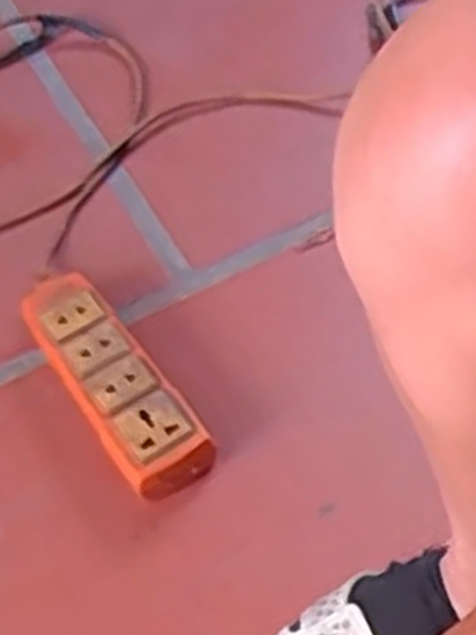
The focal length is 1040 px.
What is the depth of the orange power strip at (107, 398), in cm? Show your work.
Edge pixels: (48, 277), (186, 485)
Real size ≈ 18.0 cm
Apparent size = √((186 - 48)² + (485 - 277)²) = 250 px
Depth = focal length · real size / apparent size = 1040 · 18.0 / 250 = 74.9 cm
